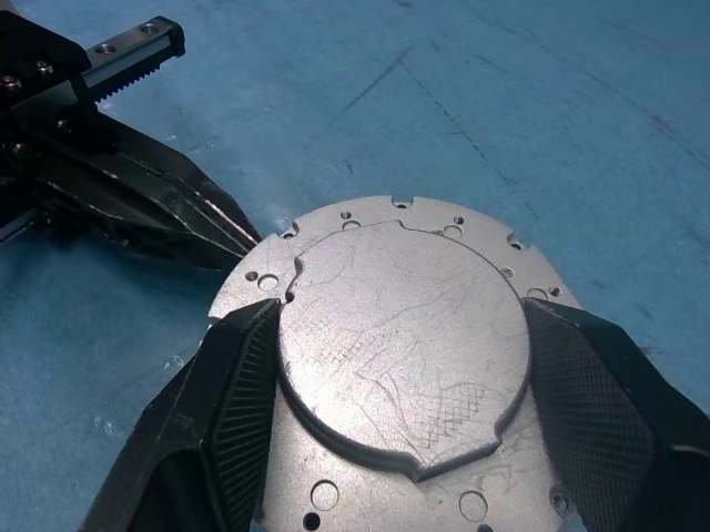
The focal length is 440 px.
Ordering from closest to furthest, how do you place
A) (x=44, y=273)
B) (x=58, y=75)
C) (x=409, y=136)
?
(x=58, y=75), (x=44, y=273), (x=409, y=136)

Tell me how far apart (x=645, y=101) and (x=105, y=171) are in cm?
24.7

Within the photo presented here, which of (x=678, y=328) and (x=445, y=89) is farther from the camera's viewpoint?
(x=445, y=89)

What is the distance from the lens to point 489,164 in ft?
0.626

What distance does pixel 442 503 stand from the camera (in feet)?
0.254

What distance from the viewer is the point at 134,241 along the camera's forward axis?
14.0 centimetres

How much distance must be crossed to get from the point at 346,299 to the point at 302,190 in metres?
0.094

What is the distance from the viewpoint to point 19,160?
0.133 meters

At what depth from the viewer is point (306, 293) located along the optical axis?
103 millimetres

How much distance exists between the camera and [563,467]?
8.1 cm

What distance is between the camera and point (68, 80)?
130 millimetres

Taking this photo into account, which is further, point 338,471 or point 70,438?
point 70,438

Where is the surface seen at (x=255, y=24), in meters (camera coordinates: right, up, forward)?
(-0.056, 0.143, 0.254)

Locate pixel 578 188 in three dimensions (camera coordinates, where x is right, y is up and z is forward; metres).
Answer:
(0.096, 0.033, 0.183)

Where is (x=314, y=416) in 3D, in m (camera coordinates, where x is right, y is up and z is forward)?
(-0.007, -0.028, 0.084)

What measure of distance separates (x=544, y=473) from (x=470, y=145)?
151 millimetres

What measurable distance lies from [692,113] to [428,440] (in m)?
0.230

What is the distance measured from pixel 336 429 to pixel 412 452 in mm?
14

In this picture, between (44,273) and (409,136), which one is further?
(409,136)

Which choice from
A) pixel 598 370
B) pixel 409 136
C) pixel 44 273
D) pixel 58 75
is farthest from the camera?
pixel 409 136

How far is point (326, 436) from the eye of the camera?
0.277ft

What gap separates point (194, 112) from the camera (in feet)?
0.690
